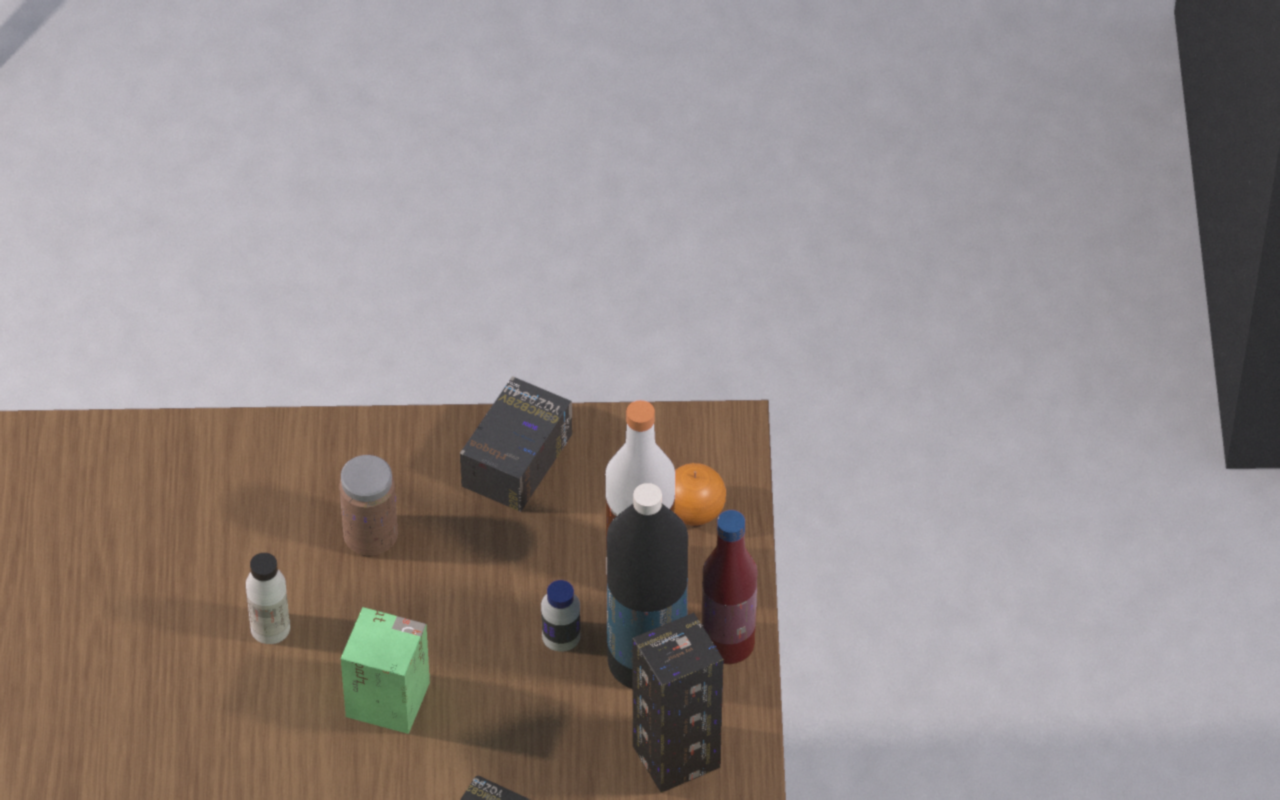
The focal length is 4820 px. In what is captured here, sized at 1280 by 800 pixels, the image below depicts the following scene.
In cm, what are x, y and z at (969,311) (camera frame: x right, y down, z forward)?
(45.6, -12.3, 667.7)

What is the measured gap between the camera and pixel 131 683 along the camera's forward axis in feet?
17.522

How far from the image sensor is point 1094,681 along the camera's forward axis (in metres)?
6.307

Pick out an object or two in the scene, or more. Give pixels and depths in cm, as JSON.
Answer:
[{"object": "jar", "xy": [368, 505], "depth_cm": 536.4}]

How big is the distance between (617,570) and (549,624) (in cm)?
18.8

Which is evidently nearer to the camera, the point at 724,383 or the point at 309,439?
the point at 309,439

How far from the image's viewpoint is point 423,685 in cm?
531.3

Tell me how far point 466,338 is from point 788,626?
2.126 feet

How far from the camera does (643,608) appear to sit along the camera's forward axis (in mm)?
5205

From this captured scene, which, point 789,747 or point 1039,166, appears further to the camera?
point 1039,166

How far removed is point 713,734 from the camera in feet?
17.102

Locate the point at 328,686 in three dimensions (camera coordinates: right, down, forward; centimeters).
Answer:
(-34.5, 31.7, 533.8)

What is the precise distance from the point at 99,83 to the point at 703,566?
197.0cm

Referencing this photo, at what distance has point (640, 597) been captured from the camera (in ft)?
17.027

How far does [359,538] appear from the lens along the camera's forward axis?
213.17 inches

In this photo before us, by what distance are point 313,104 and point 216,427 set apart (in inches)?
56.07

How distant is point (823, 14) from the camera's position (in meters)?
7.008

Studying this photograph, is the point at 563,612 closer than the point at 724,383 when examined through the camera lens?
Yes
